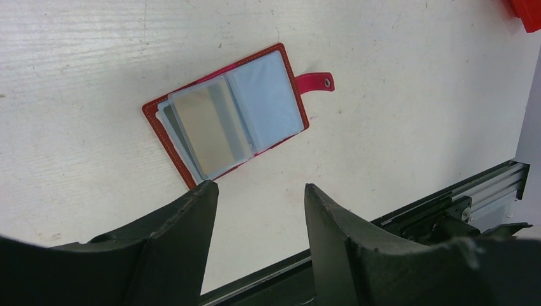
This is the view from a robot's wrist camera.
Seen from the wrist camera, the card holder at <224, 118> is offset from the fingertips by 4.3 centimeters left.
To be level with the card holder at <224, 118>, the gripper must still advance 13.3 centimeters.
